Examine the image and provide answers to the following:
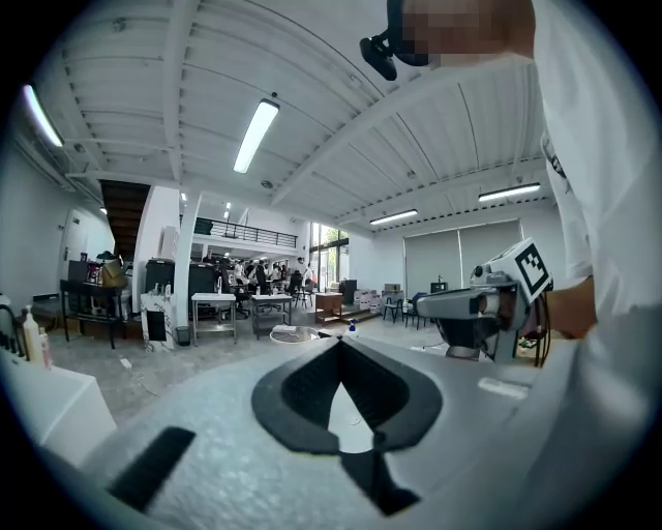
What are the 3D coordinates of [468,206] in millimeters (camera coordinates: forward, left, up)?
(3108, -3393, 1424)

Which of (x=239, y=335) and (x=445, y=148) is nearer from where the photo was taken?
(x=445, y=148)

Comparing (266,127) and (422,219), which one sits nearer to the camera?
(266,127)

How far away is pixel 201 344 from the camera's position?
1.894 meters

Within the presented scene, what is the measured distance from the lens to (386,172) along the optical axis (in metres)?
2.344

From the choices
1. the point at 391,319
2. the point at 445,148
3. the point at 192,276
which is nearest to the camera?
the point at 445,148

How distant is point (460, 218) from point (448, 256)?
112.6 centimetres

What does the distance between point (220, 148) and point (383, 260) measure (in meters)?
5.061

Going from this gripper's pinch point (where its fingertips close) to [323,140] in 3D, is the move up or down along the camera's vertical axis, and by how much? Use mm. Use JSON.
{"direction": "up", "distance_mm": 1653}

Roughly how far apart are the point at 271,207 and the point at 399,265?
13.350ft

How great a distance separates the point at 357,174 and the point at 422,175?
45.13 inches

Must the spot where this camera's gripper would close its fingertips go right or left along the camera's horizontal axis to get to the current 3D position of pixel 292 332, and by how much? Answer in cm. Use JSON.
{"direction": "left", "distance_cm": 52.6}

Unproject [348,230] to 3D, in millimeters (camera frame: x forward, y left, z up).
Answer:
(4639, -430, 980)

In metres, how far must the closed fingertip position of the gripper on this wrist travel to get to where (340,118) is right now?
2.119

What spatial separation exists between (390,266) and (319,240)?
2.602 m

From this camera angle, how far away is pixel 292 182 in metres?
2.415

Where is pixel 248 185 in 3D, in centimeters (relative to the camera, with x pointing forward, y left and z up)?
(268.5, 168.0, 152.2)

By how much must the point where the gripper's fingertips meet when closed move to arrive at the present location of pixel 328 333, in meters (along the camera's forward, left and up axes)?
(0.467, 0.029, -0.224)

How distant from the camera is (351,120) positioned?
1.414 metres

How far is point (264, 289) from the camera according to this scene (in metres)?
3.432

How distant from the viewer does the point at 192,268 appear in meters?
2.283

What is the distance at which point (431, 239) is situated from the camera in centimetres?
431.5

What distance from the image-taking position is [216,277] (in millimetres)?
2719

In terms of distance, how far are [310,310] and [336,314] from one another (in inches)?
32.88

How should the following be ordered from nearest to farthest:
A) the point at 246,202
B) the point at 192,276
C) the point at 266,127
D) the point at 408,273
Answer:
the point at 266,127
the point at 192,276
the point at 246,202
the point at 408,273

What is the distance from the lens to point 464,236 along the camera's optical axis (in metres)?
3.644

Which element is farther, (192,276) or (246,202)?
(246,202)
